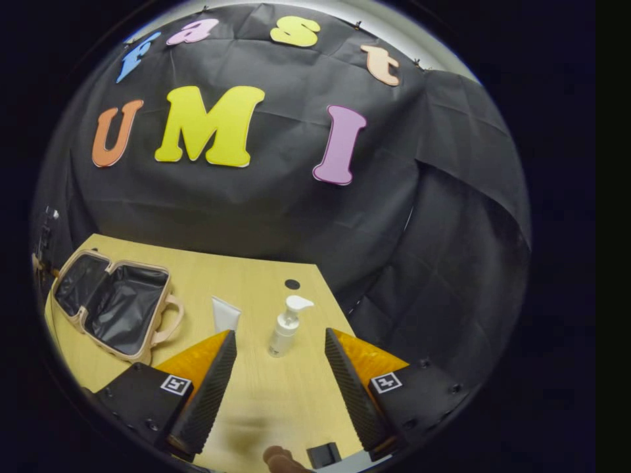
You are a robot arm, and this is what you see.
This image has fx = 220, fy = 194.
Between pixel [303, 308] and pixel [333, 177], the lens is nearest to pixel [303, 308].
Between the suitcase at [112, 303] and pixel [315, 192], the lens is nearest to the suitcase at [112, 303].
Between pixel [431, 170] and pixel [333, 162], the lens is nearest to pixel [333, 162].
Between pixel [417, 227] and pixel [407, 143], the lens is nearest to pixel [407, 143].
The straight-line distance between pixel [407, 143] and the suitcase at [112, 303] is 118 cm.
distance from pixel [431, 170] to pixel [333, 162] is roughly 48 cm
